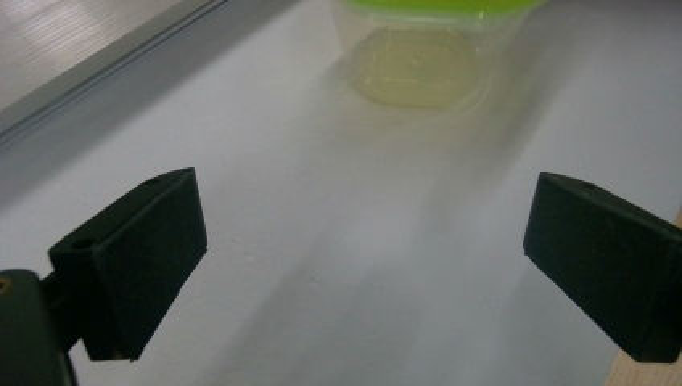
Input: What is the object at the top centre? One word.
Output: Container
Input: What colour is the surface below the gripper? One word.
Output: White
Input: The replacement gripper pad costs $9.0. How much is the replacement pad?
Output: $9.0
Input: Give me the depth of pixel column 509, row 232. Round it. Answer in a sentence.
Output: I'd say 14 centimetres.
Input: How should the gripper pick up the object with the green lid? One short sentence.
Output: Grip it gently by its sides so the thin plastic isn't squashed.
